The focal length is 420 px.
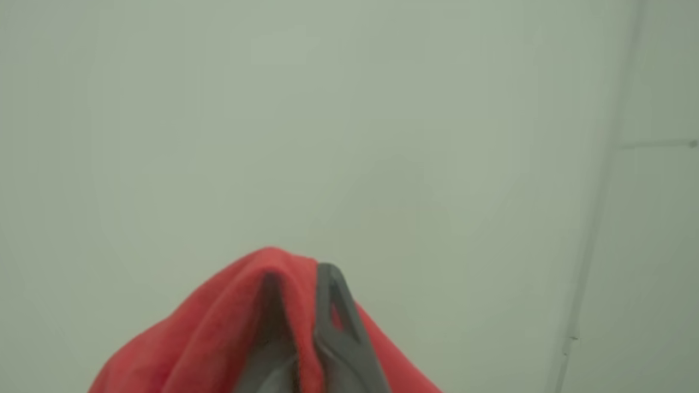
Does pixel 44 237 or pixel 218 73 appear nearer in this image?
pixel 44 237

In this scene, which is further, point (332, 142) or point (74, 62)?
point (332, 142)

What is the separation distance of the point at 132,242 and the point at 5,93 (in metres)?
0.262

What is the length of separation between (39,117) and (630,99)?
44.58 inches

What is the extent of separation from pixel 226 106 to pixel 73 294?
0.375 meters

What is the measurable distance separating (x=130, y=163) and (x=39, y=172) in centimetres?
12.2

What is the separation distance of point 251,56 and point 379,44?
212 millimetres

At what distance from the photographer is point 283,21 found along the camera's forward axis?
691mm

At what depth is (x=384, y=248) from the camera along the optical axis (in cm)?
78.6

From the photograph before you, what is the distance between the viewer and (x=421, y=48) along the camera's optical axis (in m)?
0.773

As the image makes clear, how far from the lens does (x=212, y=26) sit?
650mm

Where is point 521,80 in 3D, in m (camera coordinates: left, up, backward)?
(-0.323, 0.219, -0.870)

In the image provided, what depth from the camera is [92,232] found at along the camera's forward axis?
0.600 m

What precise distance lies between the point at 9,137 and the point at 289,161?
39.7 cm

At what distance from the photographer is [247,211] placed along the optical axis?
2.226ft

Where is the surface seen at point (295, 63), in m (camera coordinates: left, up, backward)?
(0.088, 0.212, -0.701)

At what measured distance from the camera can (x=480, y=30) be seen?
81.9 cm

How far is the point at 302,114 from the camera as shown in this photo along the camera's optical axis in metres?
0.704

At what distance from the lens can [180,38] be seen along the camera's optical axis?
634 millimetres

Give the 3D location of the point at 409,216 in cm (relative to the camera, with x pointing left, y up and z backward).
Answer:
(-11.0, -3.8, -80.5)

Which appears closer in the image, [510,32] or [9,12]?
[9,12]
